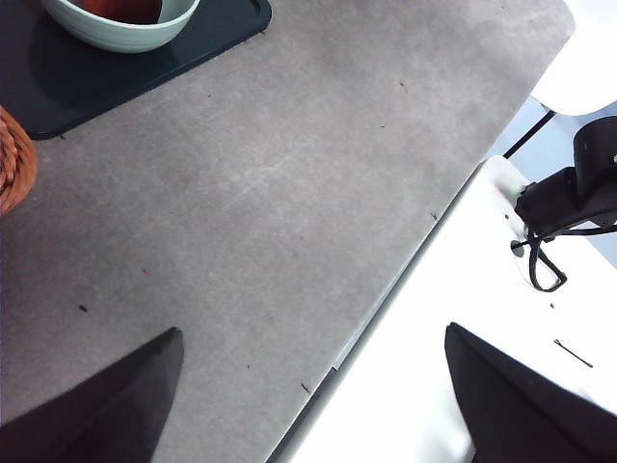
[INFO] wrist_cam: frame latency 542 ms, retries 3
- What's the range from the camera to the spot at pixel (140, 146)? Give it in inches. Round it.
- Around 13in.
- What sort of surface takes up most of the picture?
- It is a flat, mottled grey surface, like a tabletop, with a few small dark specks on it.
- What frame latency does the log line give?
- The log line gives a frame latency of 542 ms.
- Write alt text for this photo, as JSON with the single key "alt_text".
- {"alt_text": "View from above of a grey tabletop with part of a bowl on a dark tray, a woven item at the left edge, and two dark gripper fingers at the bottom."}
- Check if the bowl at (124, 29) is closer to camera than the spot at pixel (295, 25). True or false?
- True.
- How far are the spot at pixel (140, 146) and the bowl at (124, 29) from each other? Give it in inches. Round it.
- Around 3in.
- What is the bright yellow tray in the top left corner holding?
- The tray is dark, not yellow; it holds a bowl.
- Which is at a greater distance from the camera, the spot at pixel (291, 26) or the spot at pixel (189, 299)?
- The spot at pixel (291, 26).
